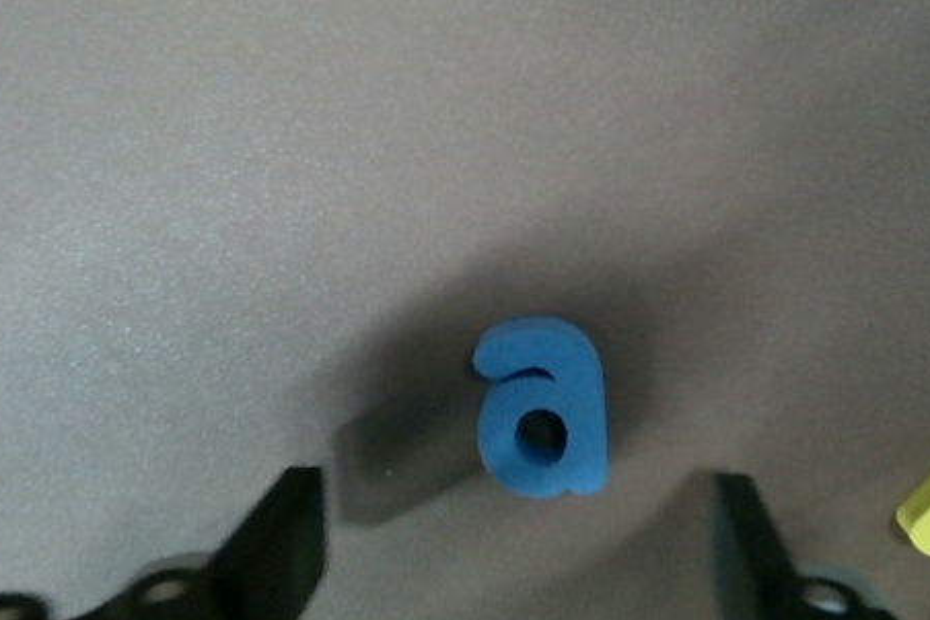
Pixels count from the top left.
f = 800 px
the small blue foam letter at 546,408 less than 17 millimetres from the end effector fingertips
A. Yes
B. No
B.

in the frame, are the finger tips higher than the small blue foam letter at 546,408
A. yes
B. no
B.

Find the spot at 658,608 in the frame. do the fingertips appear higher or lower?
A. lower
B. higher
B.

